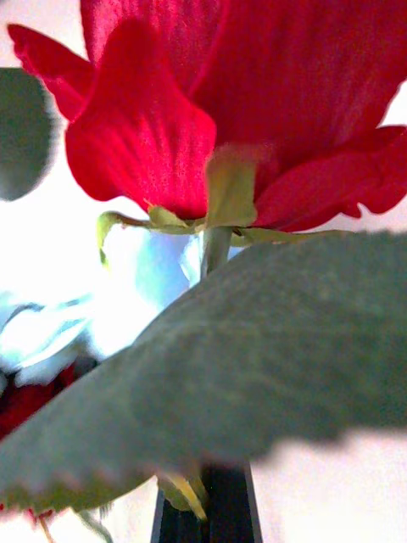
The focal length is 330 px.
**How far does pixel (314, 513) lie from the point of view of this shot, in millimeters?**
179 millimeters

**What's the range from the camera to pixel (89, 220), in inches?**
8.7 inches

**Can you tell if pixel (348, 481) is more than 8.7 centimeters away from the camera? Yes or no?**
yes

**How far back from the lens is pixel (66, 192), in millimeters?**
227 millimeters

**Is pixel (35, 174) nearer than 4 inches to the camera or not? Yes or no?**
no

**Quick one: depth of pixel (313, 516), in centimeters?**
17.9 centimeters

